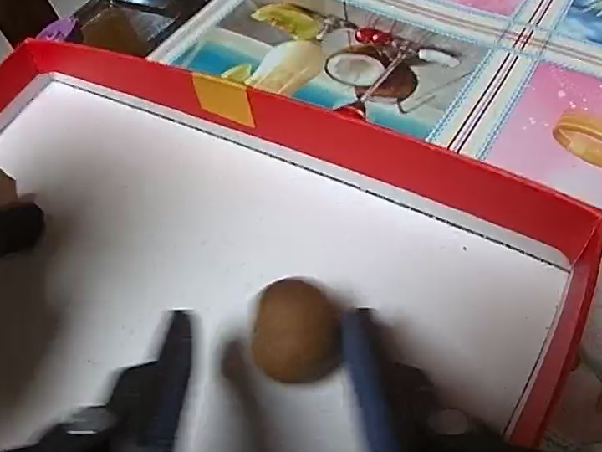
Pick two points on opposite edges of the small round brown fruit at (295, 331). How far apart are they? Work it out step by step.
True span ≈ 2.5 cm
Edge pixels: (295, 278), (295, 382)
Apparent span = 382 - 278 = 104 px
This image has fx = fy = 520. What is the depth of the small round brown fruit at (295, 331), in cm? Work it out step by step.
Distance = focal length · true span / apparent span = 520 · 2.5 / 104 = 12.5 cm
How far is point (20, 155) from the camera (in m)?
0.220
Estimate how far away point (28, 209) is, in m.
0.174
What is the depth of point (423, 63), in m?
0.196
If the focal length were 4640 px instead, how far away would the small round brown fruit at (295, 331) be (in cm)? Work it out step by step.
Distance = focal length · true span / apparent span = 4640 · 2.5 / 104 = 111.5 cm
